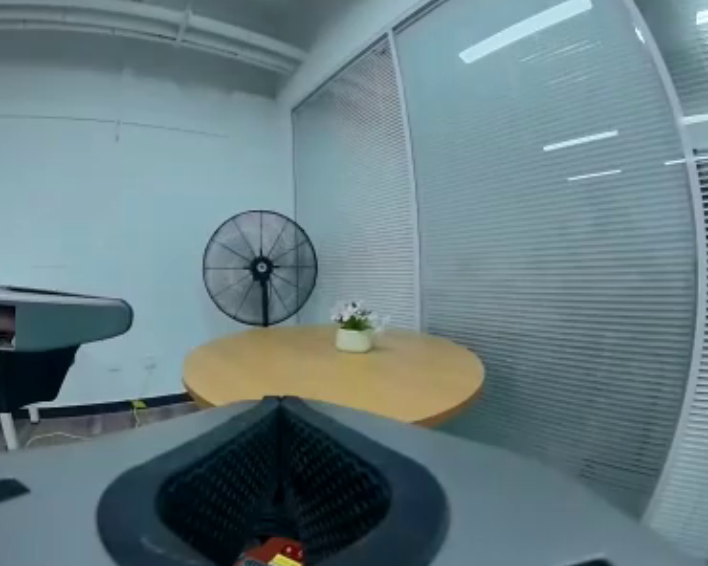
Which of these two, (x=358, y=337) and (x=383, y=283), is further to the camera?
(x=383, y=283)

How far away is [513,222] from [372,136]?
921 mm

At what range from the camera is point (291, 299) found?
6.657 feet

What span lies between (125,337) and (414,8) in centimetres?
273.4

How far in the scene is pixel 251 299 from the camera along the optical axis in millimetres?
1877

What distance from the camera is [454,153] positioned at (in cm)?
122.8

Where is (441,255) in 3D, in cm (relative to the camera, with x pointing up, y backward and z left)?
(12.2, -133.0, -39.8)

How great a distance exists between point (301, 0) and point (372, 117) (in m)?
1.60

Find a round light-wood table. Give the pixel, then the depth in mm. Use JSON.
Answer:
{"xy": [333, 366], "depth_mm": 882}

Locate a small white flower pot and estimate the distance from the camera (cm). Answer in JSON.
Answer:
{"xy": [351, 326], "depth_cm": 103.0}

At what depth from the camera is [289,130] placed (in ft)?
7.12

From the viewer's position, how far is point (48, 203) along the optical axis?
1.17 m

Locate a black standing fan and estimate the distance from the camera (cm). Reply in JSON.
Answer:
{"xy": [261, 268], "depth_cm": 186.2}

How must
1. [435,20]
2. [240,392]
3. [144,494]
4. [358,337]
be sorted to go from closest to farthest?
1. [144,494]
2. [240,392]
3. [358,337]
4. [435,20]

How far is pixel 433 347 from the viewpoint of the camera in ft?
3.60

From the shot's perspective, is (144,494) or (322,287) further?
(322,287)

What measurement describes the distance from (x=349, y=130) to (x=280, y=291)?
117.4cm

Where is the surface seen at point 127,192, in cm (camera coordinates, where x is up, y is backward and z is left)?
(62.5, -153.1, 155.0)

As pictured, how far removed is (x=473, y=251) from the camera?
1.22m

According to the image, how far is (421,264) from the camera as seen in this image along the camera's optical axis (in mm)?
1407
